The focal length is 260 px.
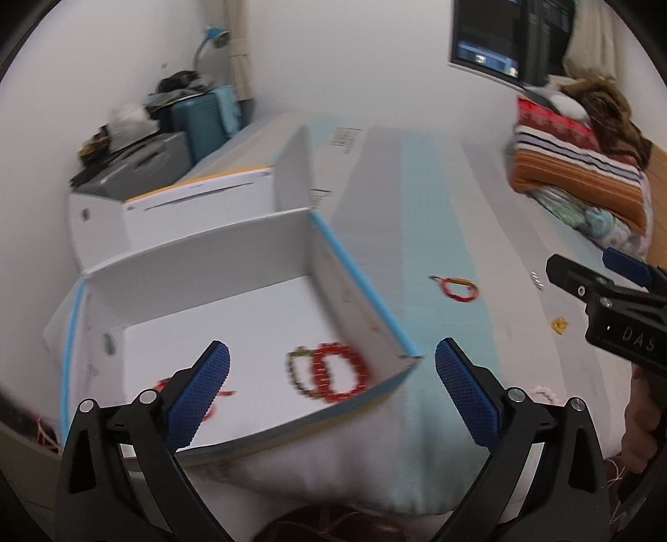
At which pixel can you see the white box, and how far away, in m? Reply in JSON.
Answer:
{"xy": [359, 282], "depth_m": 0.245}

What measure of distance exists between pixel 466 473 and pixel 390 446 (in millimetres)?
105

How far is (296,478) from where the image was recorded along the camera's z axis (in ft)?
0.679

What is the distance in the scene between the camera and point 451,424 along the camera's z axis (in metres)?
0.242

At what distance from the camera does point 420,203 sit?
0.619 metres

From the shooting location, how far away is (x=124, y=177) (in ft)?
1.759

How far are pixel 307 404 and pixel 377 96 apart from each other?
1.265m

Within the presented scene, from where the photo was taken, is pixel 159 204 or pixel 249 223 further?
pixel 159 204

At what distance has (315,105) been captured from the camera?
1.078 m

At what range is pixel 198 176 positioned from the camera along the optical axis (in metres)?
0.668

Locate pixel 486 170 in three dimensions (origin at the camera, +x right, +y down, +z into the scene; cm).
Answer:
(63.9, -42.6, 85.7)

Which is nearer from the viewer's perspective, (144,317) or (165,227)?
(144,317)

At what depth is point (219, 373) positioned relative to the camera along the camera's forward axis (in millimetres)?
95

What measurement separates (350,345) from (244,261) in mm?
179

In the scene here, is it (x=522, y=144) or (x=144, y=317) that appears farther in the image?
(x=522, y=144)

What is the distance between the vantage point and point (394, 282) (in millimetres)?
401

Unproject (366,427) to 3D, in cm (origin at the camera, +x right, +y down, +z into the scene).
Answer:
(3.8, 17.0, 24.6)

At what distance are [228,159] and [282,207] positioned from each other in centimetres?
43.1

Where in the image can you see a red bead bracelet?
[339,370]
